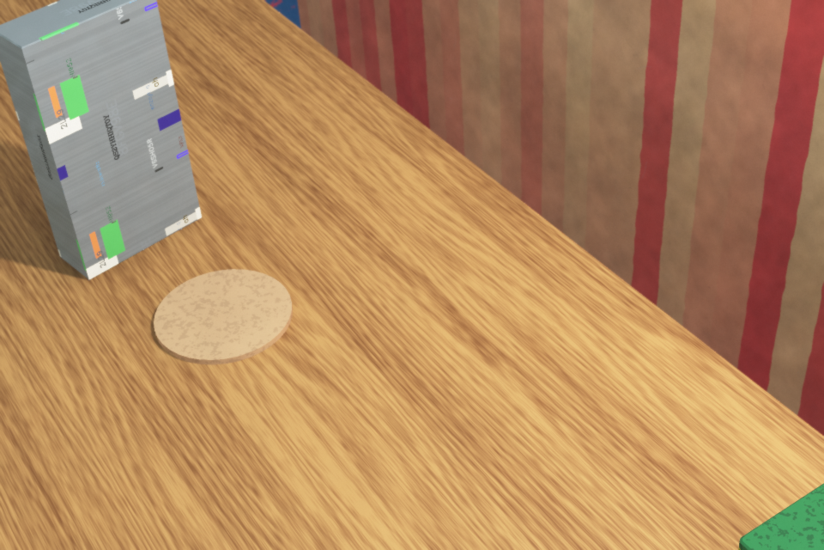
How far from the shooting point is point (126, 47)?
2.515 ft

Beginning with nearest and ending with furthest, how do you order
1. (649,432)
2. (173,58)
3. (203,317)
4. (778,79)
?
1. (649,432)
2. (203,317)
3. (778,79)
4. (173,58)

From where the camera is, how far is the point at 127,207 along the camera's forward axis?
822 mm

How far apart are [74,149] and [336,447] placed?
25.6 cm

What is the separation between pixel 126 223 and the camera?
82.7 cm

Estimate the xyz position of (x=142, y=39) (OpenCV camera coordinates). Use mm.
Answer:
(-170, -148, 772)

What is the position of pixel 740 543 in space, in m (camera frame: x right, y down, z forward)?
(0.155, 0.127, 0.580)

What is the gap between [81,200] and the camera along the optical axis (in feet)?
2.600

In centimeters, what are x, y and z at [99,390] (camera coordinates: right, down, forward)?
(-18.9, 7.0, 74.2)

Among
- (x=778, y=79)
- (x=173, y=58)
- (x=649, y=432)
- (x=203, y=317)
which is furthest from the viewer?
(x=173, y=58)

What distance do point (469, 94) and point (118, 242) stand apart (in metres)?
0.628

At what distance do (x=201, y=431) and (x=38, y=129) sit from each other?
21.7cm

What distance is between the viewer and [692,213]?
110.4 cm

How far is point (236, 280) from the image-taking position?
31.89 inches

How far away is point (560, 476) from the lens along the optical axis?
0.667 m

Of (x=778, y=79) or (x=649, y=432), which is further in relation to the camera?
(x=778, y=79)

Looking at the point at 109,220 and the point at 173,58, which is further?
the point at 173,58

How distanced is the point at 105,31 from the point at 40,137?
3.05 inches

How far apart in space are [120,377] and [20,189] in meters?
0.239

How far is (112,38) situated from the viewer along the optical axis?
75.6 cm

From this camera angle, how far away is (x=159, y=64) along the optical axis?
0.790m

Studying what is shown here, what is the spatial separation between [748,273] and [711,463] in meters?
0.433

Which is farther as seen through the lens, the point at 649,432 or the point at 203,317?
the point at 203,317
